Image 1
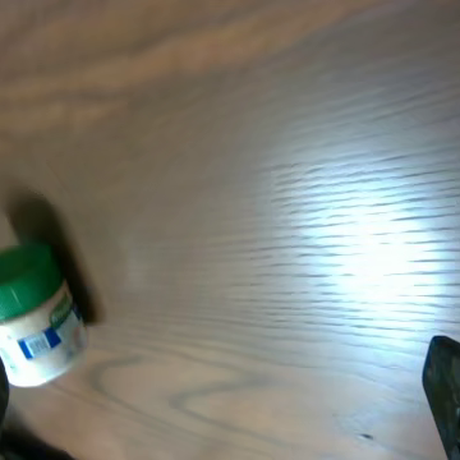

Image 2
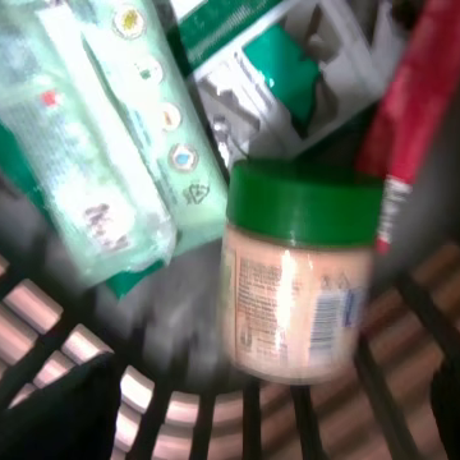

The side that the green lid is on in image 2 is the right.
